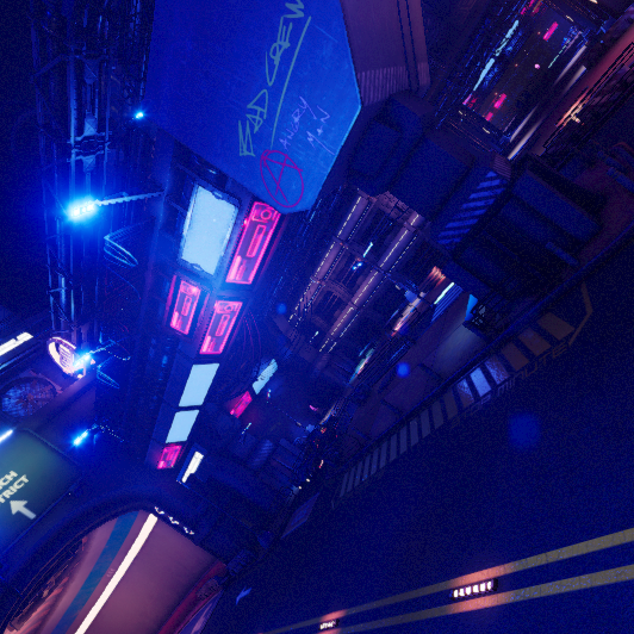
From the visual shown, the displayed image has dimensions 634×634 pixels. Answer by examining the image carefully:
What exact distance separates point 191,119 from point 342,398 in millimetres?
25720

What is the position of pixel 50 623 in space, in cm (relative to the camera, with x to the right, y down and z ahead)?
(-2657, 3075, 3791)

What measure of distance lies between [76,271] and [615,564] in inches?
1257

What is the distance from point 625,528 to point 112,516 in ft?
113

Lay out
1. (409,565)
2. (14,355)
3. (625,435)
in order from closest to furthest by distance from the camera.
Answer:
(625,435) < (409,565) < (14,355)

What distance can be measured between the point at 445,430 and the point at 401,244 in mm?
22692

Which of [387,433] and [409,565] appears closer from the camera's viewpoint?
[409,565]

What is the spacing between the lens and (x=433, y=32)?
2645cm

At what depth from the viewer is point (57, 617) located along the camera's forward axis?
38.2 metres

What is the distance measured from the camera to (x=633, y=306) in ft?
25.6

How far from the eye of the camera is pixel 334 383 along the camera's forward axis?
3870cm

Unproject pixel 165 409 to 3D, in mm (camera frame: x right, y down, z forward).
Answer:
(-8961, 5524, 22780)

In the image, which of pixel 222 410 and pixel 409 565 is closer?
pixel 409 565

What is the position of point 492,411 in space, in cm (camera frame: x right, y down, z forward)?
(486, 263, 1019)

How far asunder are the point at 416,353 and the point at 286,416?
20483 millimetres

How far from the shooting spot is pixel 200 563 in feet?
113

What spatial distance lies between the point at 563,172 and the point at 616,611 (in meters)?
19.8

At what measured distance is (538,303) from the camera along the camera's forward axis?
11494 mm

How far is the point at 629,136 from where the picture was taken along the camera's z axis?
1395 cm

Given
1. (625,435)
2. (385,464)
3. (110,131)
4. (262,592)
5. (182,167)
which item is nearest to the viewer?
(625,435)

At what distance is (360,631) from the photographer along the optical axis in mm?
9155

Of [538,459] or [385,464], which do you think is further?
[385,464]

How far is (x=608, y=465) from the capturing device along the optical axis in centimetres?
590
